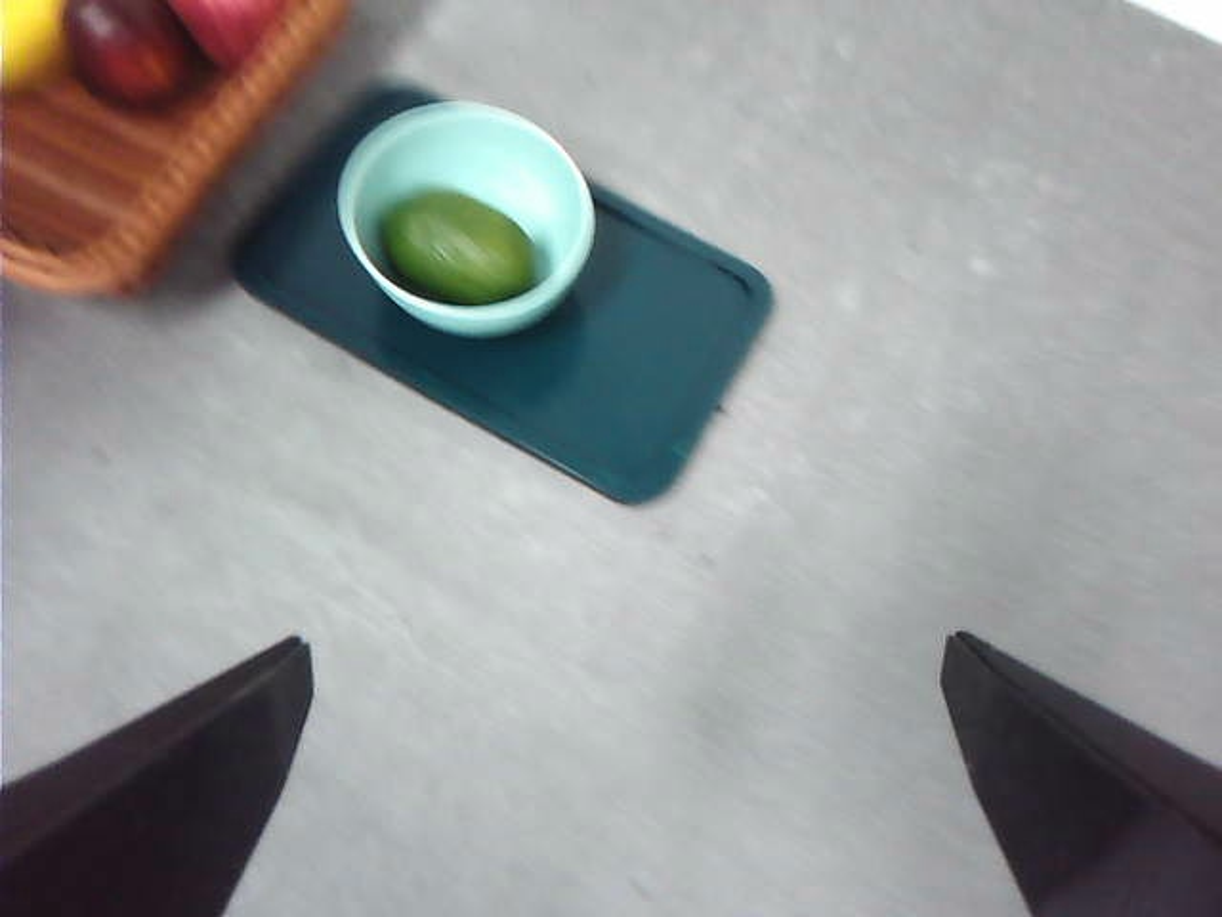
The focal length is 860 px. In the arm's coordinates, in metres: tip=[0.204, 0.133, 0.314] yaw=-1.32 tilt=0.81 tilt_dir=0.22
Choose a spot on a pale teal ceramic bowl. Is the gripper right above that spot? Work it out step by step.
Pale teal ceramic bowl: pixel (554, 213)
Where the gripper would land: (592, 799)
Offset right in the image: about -0.030 m
Offset up in the image: about 0.285 m
Image right, in the arm's axes = (cos(yaw), sin(yaw)) = (cos(-1.32), sin(-1.32)) = (0.248, -0.969)
Image up, in the arm's axes = (-sin(yaw), cos(yaw)) = (0.969, 0.248)
Move = offset right * image right + offset up * image up = -0.030 * (0.248, -0.969) + 0.285 * (0.969, 0.248) = (0.269, 0.100) m
Goal = tip + move = (0.204, 0.133) + (0.269, 0.100) = (0.473, 0.233) m
Distance to move = sqrt(0.269^2 + 0.100^2) = 0.287 m
Lined up (within 0.02 m)? 0.287 >= 0.02, so no
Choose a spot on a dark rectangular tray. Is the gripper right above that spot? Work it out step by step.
Dark rectangular tray: pixel (631, 383)
Where the gripper would land: (592, 799)
Offset right in the image: about 0.014 m
Offset up in the image: about 0.209 m
Image right, in the arm's axes = (cos(yaw), sin(yaw)) = (cos(-1.32), sin(-1.32)) = (0.248, -0.969)
Image up, in the arm's axes = (-sin(yaw), cos(yaw)) = (0.969, 0.248)
Move = offset right * image right + offset up * image up = 0.014 * (0.248, -0.969) + 0.209 * (0.969, 0.248) = (0.206, 0.038) m
Goal = tip + move = (0.204, 0.133) + (0.206, 0.038) = (0.410, 0.171) m
Distance to move = sqrt(0.206^2 + 0.038^2) = 0.209 m
Lined up (within 0.02 m)? 0.209 >= 0.02, so no
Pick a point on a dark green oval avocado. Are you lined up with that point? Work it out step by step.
Dark green oval avocado: pixel (457, 249)
Where the gripper would land: (592, 799)
Offset right in the image: about -0.075 m
Offset up in the image: about 0.246 m
Image right, in the arm's axes = (cos(yaw), sin(yaw)) = (cos(-1.32), sin(-1.32)) = (0.248, -0.969)
Image up, in the arm's axes = (-sin(yaw), cos(yaw)) = (0.969, 0.248)
Move = offset right * image right + offset up * image up = -0.075 * (0.248, -0.969) + 0.246 * (0.969, 0.248) = (0.220, 0.134) m
Goal = tip + move = (0.204, 0.133) + (0.220, 0.134) = (0.424, 0.267) m
Distance to move = sqrt(0.220^2 + 0.134^2) = 0.258 m
Lined up (within 0.02 m)? 0.258 >= 0.02, so no
